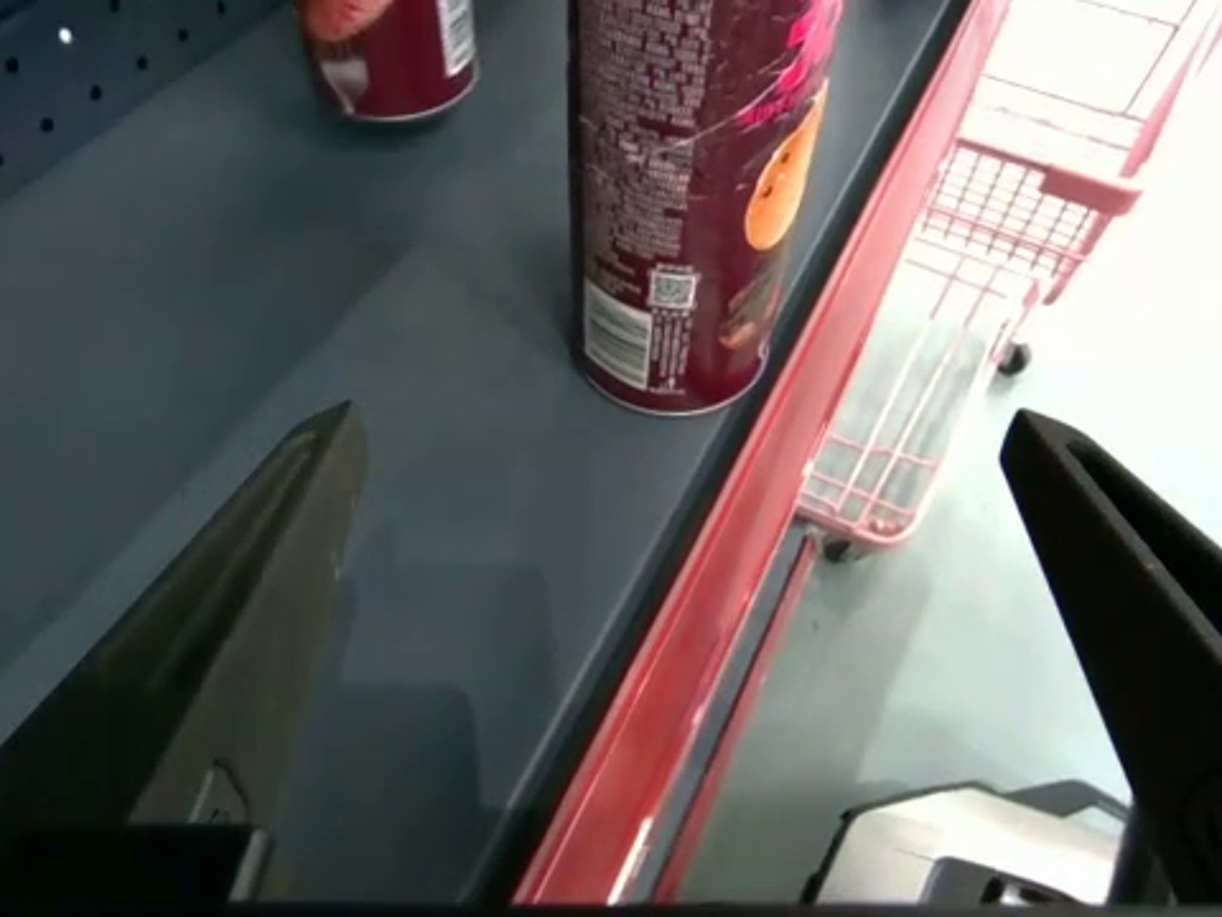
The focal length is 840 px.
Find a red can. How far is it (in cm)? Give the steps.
Pixel: (388, 47)
Edges: (311, 61), (474, 61)
Size in the image = 474 - 311 = 163 px
Real size ~ 5.9 cm
Depth = focal length * real size / size in the image = 840 * 5.9 / 163 = 30.4 cm
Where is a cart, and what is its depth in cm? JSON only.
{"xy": [1032, 192], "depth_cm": 70.9}
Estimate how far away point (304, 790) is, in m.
0.20
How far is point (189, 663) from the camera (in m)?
0.08
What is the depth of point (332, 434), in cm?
11.1
